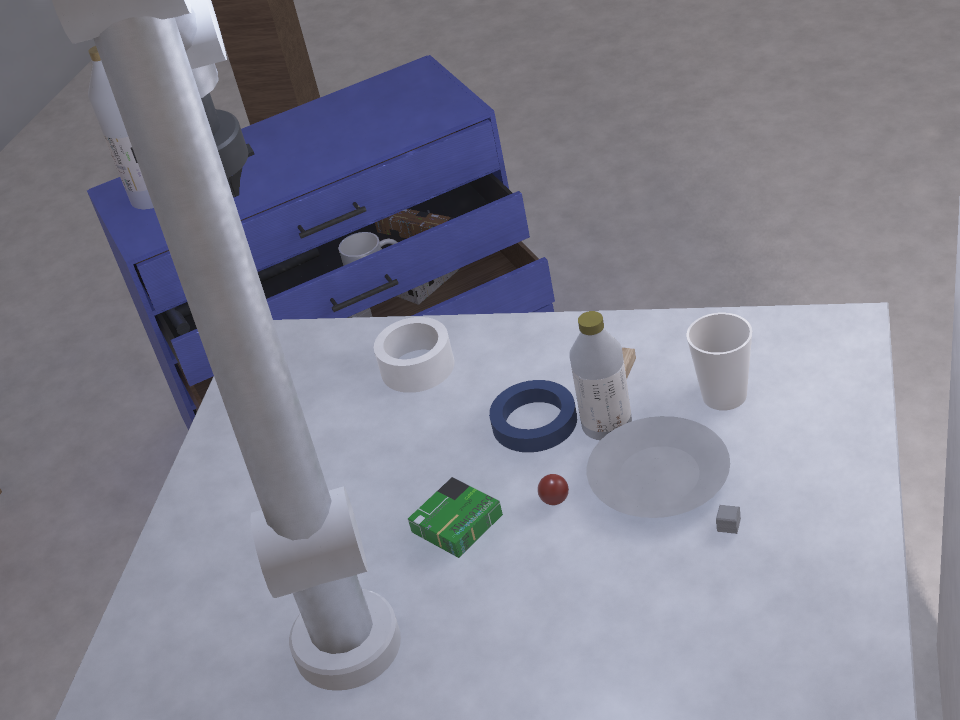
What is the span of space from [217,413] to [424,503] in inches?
15.41

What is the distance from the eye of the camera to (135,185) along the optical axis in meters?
2.609

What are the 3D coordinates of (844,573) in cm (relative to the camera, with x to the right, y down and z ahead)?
(39.8, 23.3, 154.2)

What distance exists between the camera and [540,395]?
1832 millimetres

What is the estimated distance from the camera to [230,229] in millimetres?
1269

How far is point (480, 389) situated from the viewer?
1.881 m

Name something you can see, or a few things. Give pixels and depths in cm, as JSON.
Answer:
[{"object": "ball", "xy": [553, 489], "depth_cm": 167.1}, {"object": "plate", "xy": [658, 467], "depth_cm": 170.8}]

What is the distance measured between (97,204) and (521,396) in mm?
1207

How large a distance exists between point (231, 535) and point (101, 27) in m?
0.771

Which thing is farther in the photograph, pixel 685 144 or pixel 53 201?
pixel 53 201

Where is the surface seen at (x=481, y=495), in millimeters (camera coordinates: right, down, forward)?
(2, 162, 1693)

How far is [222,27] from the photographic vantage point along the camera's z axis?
3.319m

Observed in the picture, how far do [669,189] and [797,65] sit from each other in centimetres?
64.0

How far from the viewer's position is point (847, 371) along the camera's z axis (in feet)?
5.853

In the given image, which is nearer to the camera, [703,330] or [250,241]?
[703,330]

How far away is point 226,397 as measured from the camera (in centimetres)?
135.1

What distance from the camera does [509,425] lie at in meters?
1.781

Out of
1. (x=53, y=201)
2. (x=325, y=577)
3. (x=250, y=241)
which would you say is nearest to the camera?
(x=325, y=577)
